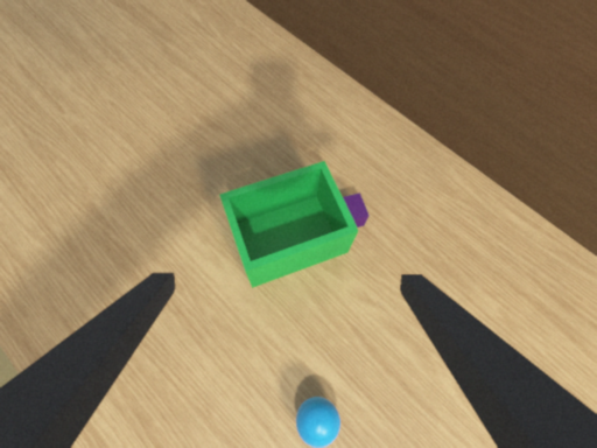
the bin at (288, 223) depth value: 44.6 centimeters
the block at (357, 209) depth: 42.4 centimeters
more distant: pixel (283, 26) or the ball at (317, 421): Pixel (283, 26)
